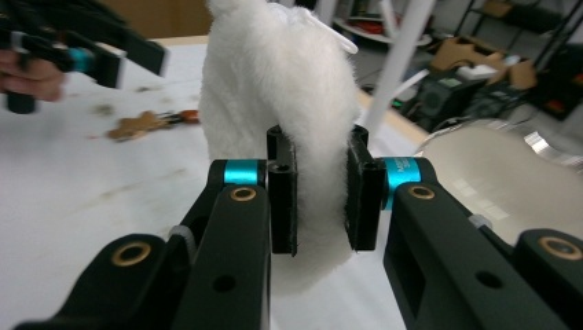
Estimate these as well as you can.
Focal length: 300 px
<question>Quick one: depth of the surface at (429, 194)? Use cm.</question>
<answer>7.5 cm</answer>
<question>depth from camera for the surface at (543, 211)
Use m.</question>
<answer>0.234 m</answer>
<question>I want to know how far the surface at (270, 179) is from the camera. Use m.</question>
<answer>0.083 m</answer>
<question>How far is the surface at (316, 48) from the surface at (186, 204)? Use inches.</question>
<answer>8.4 in</answer>
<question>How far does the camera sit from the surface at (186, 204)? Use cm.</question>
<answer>27.5 cm</answer>
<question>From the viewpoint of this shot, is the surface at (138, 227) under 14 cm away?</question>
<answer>No</answer>
